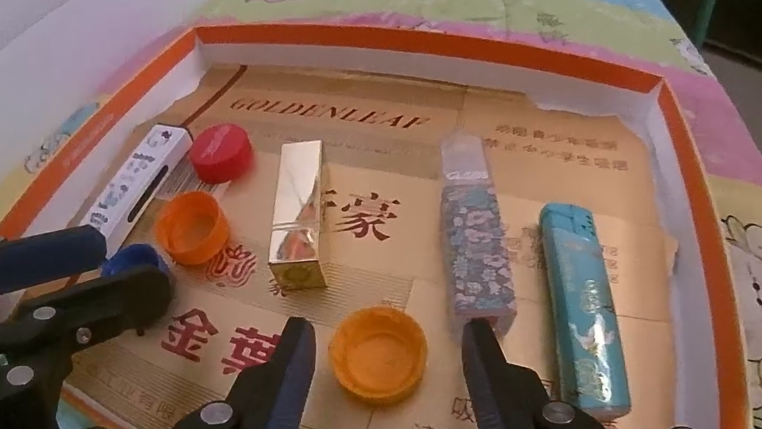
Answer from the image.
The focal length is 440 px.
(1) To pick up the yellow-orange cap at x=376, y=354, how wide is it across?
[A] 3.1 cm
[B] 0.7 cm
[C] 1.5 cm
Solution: A
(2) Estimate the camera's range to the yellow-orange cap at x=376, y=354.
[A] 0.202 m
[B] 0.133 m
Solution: B
